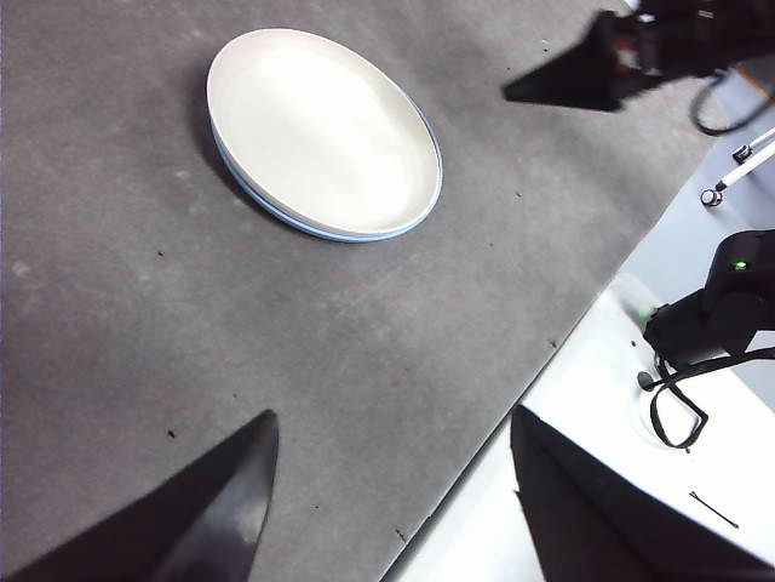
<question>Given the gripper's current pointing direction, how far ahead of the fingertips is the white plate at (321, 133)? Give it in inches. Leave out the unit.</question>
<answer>15.6</answer>
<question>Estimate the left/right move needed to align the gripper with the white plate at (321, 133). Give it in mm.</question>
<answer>left 67</answer>
